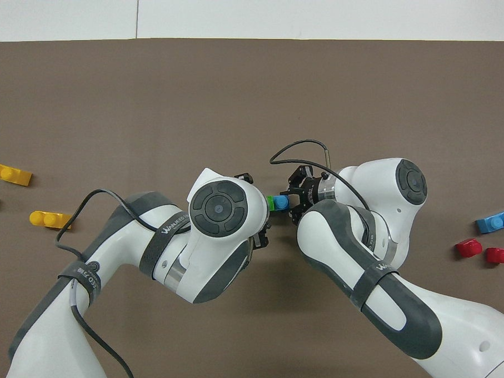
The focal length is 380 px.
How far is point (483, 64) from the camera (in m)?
0.889
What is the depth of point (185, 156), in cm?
87.5
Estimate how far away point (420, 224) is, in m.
0.851
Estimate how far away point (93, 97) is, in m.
0.886
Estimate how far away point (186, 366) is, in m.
0.816
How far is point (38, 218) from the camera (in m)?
0.800
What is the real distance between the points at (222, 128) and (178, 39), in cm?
23.9
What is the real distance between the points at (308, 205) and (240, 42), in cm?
45.1
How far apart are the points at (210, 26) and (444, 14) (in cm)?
56.1
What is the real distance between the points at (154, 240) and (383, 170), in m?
0.328
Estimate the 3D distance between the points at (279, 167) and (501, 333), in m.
0.583
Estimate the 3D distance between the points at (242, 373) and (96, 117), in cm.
66.5
